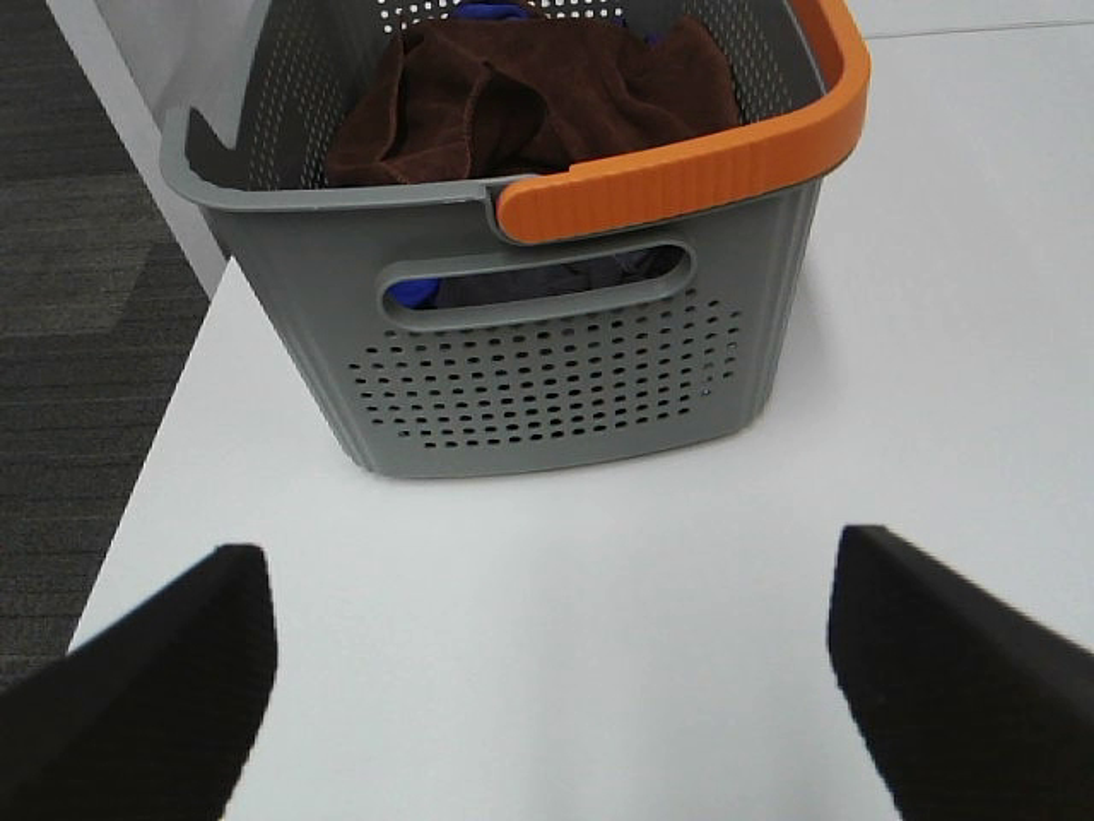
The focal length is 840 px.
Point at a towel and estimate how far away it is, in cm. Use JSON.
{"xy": [532, 94], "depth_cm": 46.5}
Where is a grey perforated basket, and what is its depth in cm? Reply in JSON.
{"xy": [564, 366], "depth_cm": 36.2}
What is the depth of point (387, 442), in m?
0.403
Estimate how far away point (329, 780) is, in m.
0.344
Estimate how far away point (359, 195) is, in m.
0.281
